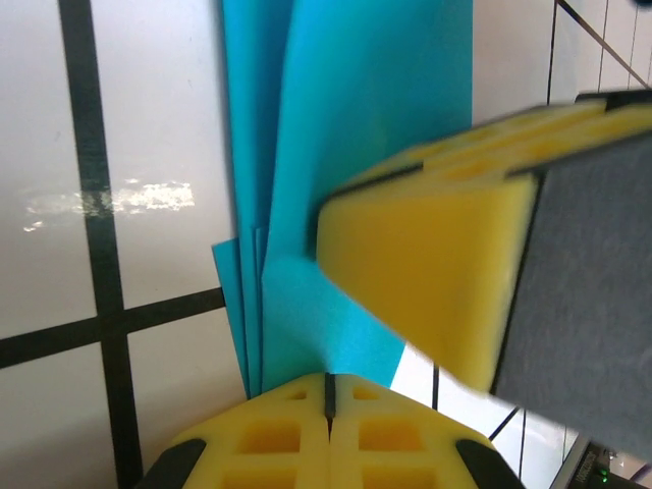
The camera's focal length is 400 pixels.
Operator: How far is the paper at pixel (357, 153) from me, looking through this camera? Reply in plain English.
Robot: Looks like 9.4 cm.
Operator: How far from the camera would you say the surface at (236, 436) is? Reply in plain English.
Robot: 6.6 cm from the camera.
Operator: Along the viewing direction, how far away is the surface at (206, 384)? Reply in plain English.
Robot: 7.4 cm from the camera.
Operator: Range to the surface at (153, 368)? Reply in plain English.
Robot: Approximately 6.7 cm.
Operator: Which is the more distant of the surface at (198, 89) and the surface at (510, 82)? Reply in plain English.
Robot: It's the surface at (510, 82).
Operator: farther from camera: the surface at (529, 48) than the surface at (112, 394)? Return a boolean.
Robot: true
